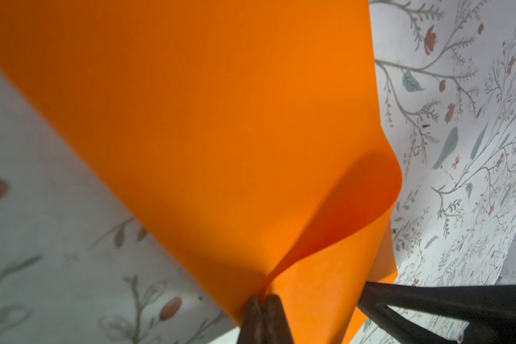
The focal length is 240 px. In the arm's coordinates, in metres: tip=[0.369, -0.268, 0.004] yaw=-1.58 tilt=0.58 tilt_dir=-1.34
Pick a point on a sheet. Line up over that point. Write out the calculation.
Sheet: at (204, 109)
Where the gripper would land: (258, 301)
Gap right in the image ≈ -0.018 m
Gap up in the image ≈ 0.073 m
Image right, in the arm's axes = (cos(yaw), sin(yaw)) = (cos(-1.58), sin(-1.58)) = (-0.009, -1.000)
Image up, in the arm's axes = (-sin(yaw), cos(yaw)) = (1.000, -0.009)
Move = gap right × image right + gap up × image up = -0.018 × (-0.009, -1.000) + 0.073 × (1.000, -0.009) = (0.073, 0.017) m
New position = tip + move = (0.369, -0.268) + (0.073, 0.017) = (0.442, -0.251) m
Length of the move = √(0.073² + 0.017²) = 0.075 m
Lined up before the move (within 0.02 m)? 0.075 ≥ 0.02, so no
